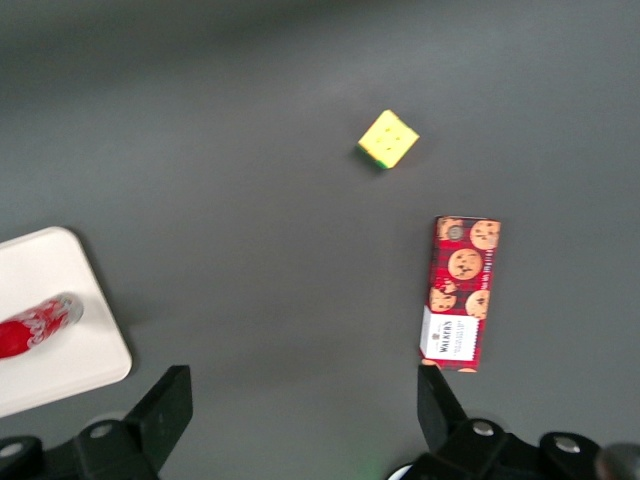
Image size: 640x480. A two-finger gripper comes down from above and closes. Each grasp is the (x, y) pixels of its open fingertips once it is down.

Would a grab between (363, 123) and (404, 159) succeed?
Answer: Yes

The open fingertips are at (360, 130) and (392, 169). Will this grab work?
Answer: Yes

